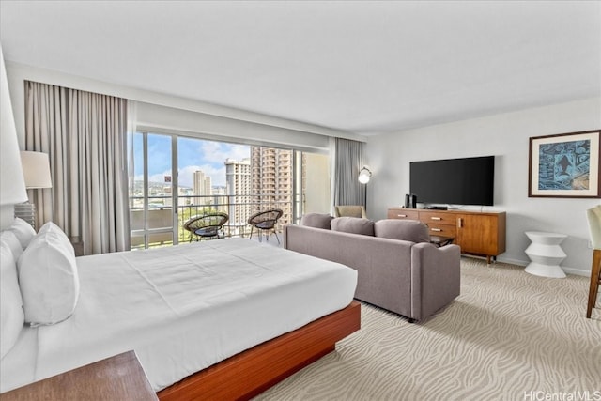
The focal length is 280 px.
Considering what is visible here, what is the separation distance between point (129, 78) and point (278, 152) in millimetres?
3226

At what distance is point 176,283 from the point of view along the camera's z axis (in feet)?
5.61

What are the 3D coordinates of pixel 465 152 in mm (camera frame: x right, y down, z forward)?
(2829, -822, 4828)

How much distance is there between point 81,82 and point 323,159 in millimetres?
4446

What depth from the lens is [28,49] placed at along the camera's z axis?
2412 millimetres

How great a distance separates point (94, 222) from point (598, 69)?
18.0 ft

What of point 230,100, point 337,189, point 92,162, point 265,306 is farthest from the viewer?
point 337,189

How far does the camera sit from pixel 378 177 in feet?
20.5

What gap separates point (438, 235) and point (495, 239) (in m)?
0.84

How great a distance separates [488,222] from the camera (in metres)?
4.12

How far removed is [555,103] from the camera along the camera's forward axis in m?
3.89

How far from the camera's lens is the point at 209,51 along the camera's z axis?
2434mm

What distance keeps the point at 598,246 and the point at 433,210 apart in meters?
2.37

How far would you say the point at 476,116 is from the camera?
15.1 feet

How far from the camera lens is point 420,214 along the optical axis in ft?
16.0

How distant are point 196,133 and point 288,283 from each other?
3231 millimetres

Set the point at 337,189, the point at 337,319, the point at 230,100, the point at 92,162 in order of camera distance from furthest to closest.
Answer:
the point at 337,189, the point at 230,100, the point at 92,162, the point at 337,319

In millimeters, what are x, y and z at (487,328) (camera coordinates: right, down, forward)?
(1572, 1071, 2359)

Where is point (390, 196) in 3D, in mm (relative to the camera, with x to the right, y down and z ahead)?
(1913, -80, 6000)

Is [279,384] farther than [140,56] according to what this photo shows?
No

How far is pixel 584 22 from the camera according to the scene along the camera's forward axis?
1.98 metres

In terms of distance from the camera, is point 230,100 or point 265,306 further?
point 230,100

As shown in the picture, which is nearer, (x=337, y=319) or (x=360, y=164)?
(x=337, y=319)
